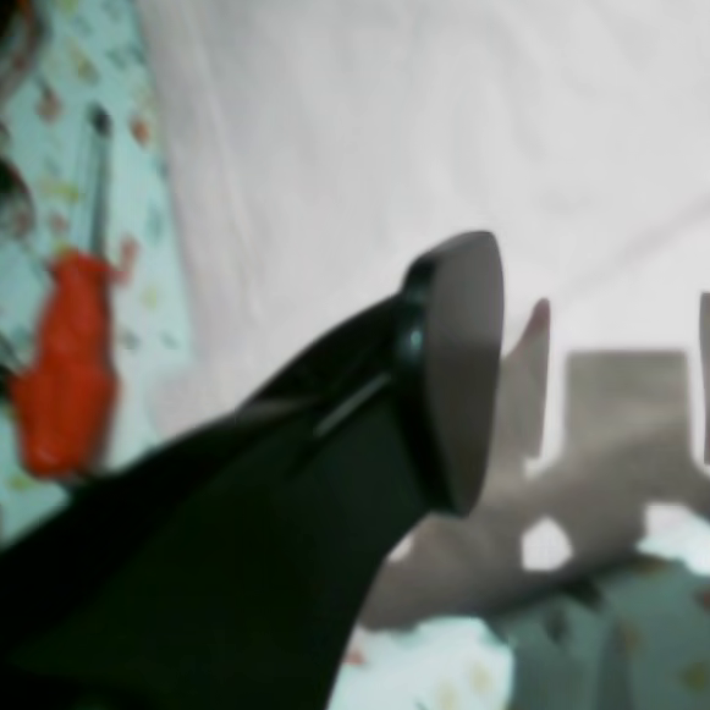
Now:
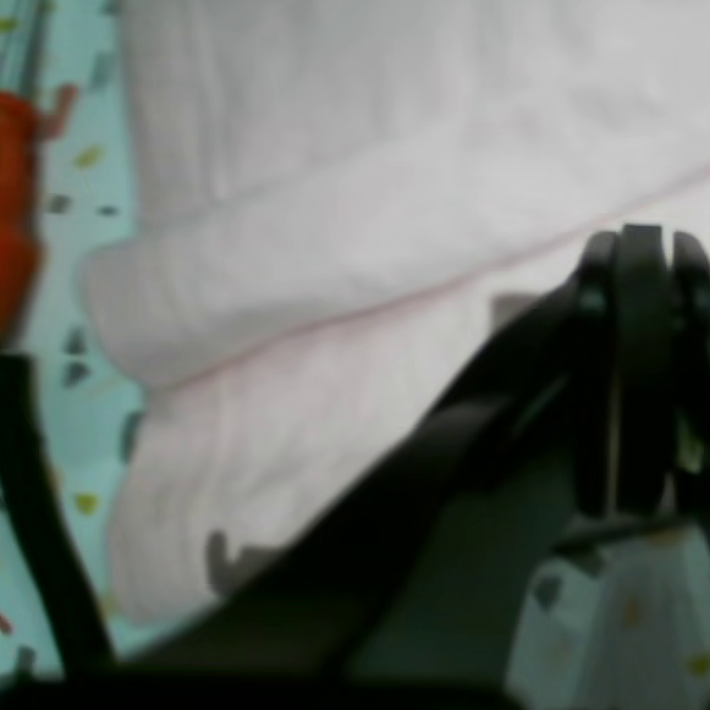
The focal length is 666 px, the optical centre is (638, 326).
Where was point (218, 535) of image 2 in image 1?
hidden
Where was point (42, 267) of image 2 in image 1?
[120, 397]
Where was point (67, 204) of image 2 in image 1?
[137, 341]
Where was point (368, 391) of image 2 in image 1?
hidden
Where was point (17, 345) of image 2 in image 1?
[105, 467]
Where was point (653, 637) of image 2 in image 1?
[650, 653]
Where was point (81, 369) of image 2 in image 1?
hidden
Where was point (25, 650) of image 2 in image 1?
out of view
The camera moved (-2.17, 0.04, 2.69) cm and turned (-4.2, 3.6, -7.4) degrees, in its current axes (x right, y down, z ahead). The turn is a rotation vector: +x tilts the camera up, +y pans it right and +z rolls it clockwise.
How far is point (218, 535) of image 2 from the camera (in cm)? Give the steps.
Same point in image 1: hidden, so can't triangulate
Estimated depth ≈ 18.2 cm
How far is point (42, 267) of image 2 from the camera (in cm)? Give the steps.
Same point in image 1: (120, 397)
Lens distortion: too large to triangulate
Estimated depth ≈ 20.2 cm
